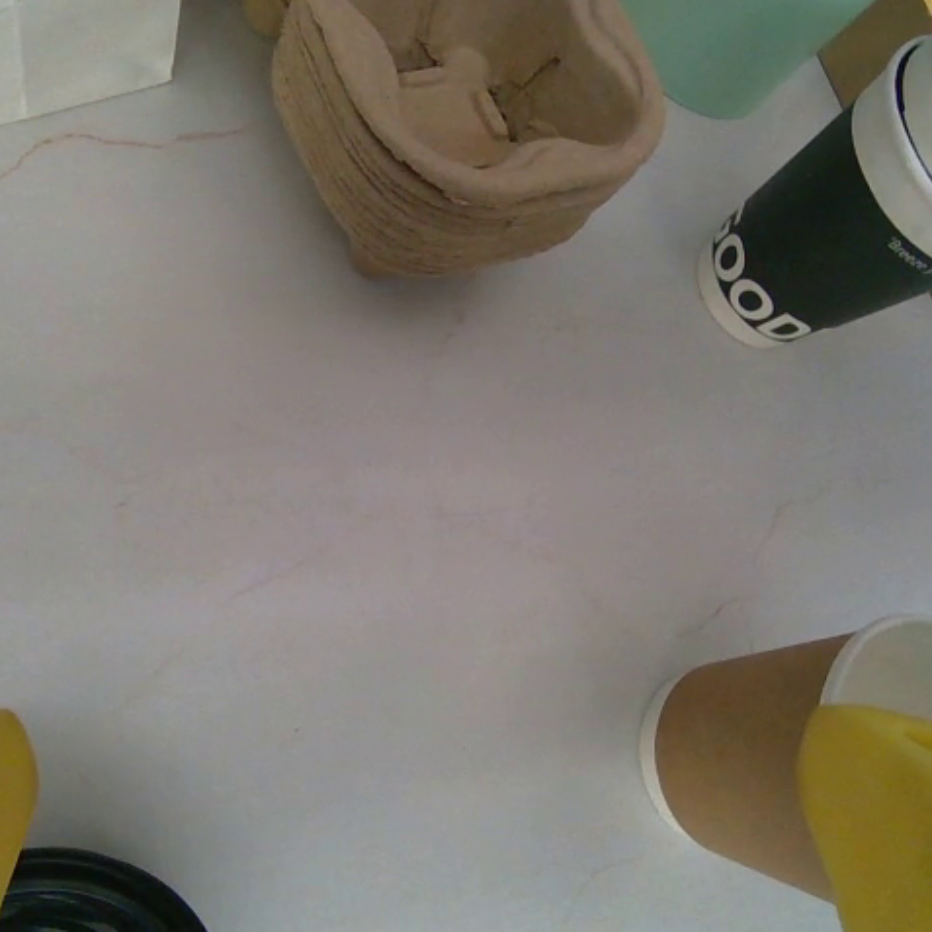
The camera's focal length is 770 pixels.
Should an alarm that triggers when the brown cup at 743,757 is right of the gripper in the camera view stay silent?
no
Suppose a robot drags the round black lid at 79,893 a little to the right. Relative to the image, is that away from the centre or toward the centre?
toward the centre
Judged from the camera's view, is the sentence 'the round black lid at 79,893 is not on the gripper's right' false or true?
true
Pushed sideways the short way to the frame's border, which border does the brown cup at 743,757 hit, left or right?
right
